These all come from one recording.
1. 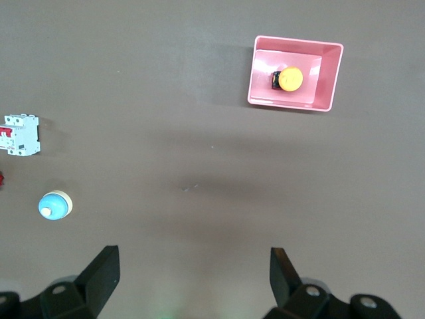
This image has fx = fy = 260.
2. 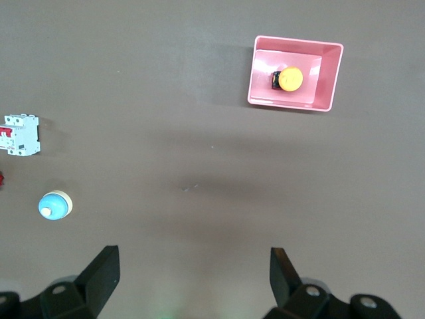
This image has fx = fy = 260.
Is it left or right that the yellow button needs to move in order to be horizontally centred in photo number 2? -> Left.
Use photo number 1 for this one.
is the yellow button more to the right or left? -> Right.
